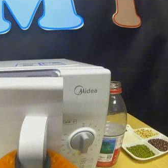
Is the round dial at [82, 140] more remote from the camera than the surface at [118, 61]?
no
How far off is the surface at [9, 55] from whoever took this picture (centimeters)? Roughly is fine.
49 centimeters
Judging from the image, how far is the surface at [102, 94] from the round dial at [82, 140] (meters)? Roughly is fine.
0.09 meters
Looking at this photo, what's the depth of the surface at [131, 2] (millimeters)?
579 millimeters
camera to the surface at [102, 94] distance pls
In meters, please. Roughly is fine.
0.24 meters
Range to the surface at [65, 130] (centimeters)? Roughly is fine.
23 centimeters
